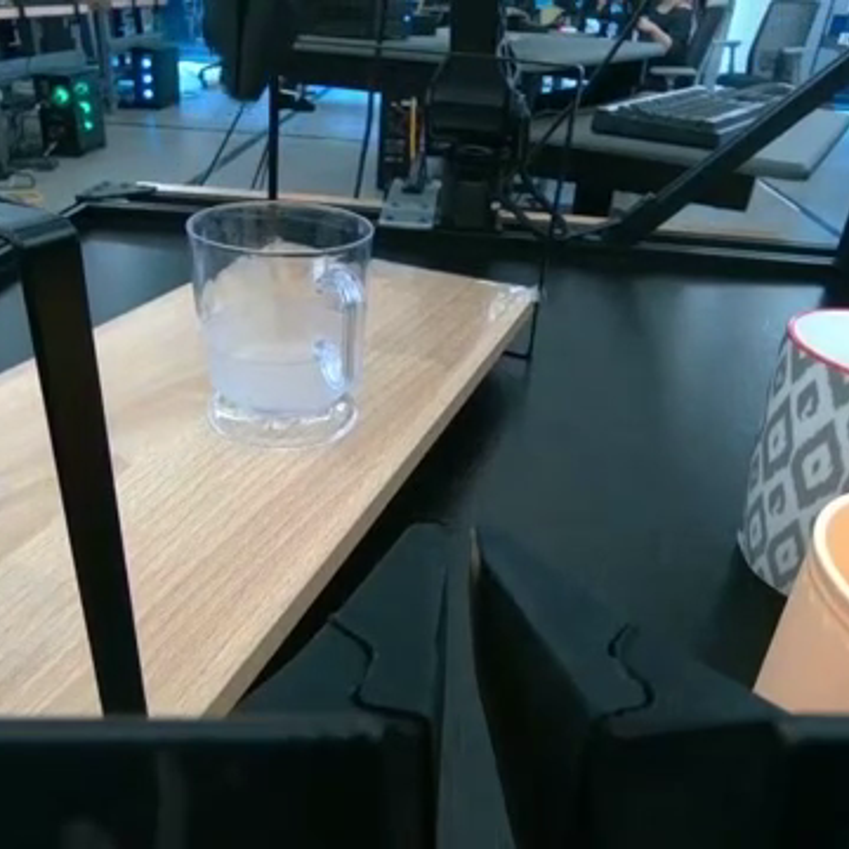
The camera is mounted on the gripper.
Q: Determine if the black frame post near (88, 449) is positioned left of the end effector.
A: yes
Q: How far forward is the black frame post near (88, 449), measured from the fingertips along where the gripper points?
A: about 21 millimetres
